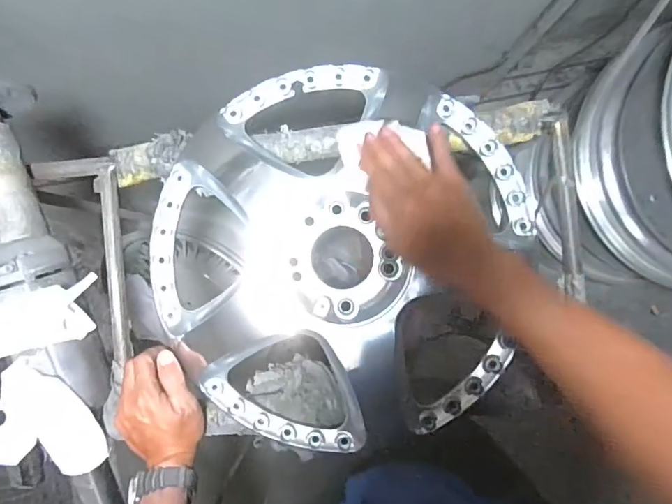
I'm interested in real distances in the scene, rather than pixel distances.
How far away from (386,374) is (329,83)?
33.2 cm

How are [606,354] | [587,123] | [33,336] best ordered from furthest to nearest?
[587,123] > [33,336] > [606,354]

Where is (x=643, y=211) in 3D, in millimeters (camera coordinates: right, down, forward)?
(485, -65, 759)

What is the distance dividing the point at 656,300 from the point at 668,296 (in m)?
0.026

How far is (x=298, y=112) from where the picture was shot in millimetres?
655

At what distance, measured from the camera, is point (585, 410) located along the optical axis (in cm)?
37.3

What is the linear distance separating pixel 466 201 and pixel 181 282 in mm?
644

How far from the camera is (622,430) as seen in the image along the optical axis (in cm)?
34.6

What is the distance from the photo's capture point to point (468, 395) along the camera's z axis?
524 millimetres

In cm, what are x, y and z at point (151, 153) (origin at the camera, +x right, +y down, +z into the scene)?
(-21.9, -11.7, 53.9)

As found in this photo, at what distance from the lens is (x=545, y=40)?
45.56 inches

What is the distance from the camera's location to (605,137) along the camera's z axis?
81.1 centimetres

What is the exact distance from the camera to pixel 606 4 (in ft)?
3.166

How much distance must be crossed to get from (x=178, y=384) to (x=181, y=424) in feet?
0.137

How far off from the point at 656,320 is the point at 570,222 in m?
0.834

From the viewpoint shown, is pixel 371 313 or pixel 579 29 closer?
pixel 371 313

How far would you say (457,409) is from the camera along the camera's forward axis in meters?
0.524

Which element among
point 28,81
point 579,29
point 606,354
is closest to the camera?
point 606,354

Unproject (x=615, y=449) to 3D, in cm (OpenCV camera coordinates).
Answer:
(20.5, 14.5, 35.1)

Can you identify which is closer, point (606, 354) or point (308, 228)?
point (606, 354)

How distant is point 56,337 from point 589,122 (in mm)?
884

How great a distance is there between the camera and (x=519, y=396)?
725 millimetres

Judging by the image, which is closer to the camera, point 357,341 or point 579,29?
point 357,341
